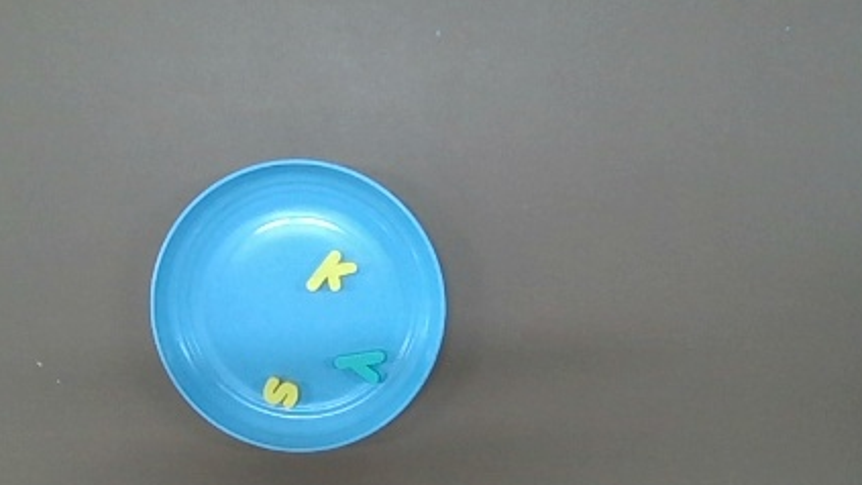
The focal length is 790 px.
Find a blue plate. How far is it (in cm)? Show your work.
Position in the image: (300, 298)
Endpoints: (194, 201), (401, 408)
Span in pixels = √((401 − 194)² + (408 − 201)²) = 293 px
Physical span ≈ 19.6 cm
Distance from the camera = focal length × physical span ÷ span in pixels = 790 × 19.6 ÷ 293 = 52.8 cm
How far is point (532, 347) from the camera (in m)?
0.551
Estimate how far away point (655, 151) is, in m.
0.531
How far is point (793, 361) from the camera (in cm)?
54.7
